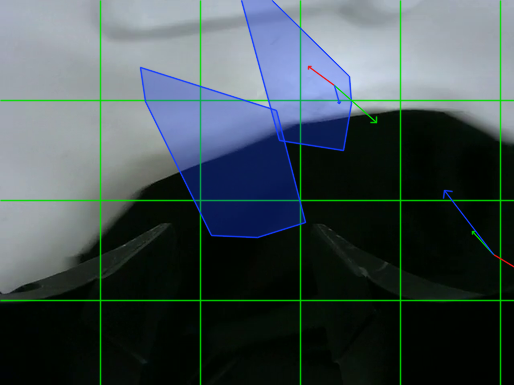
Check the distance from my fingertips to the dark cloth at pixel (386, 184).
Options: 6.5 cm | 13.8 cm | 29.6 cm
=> 13.8 cm
